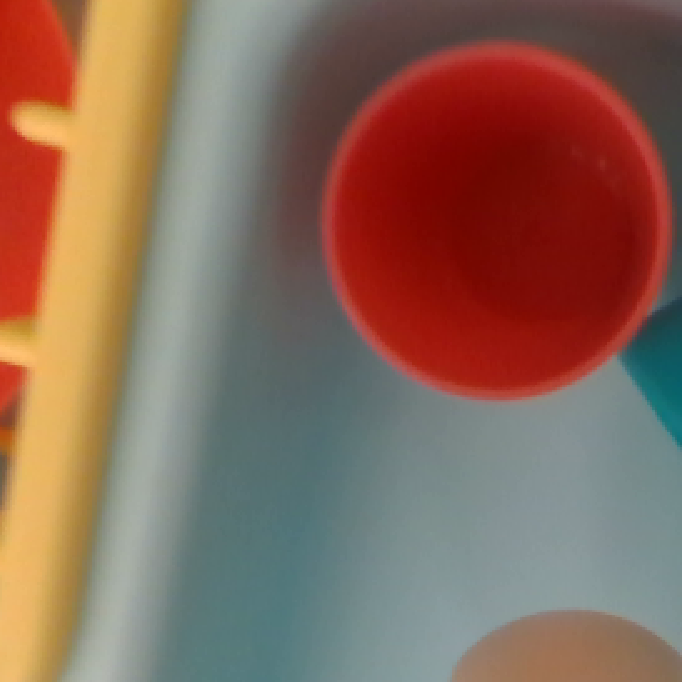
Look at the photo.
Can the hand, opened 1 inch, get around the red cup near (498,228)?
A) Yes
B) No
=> B)
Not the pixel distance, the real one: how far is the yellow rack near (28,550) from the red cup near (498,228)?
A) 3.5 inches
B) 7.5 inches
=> A)
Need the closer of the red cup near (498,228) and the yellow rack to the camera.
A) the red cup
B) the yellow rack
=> B)
